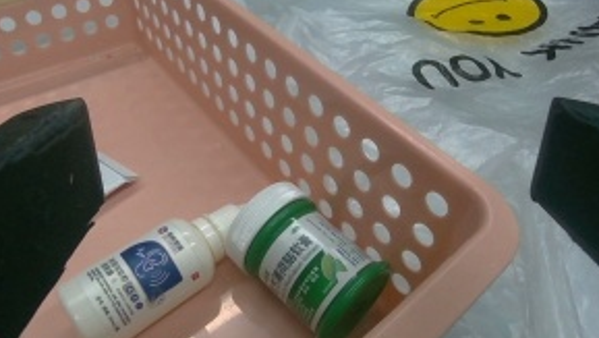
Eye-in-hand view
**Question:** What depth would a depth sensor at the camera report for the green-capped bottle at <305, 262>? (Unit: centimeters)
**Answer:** 16.5 centimetres

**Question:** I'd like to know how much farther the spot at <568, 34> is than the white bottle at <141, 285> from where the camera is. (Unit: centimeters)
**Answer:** 18.8 centimetres

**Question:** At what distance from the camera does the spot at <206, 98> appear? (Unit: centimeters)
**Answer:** 26.0 centimetres

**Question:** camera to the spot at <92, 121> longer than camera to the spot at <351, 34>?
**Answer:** no

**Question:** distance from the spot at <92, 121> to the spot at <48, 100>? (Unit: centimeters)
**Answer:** 3.8 centimetres

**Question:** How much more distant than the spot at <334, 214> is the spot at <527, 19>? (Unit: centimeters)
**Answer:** 17.2 centimetres

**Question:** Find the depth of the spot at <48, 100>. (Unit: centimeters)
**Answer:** 27.4 centimetres

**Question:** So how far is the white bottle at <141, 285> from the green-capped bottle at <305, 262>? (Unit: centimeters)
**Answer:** 6.0 centimetres

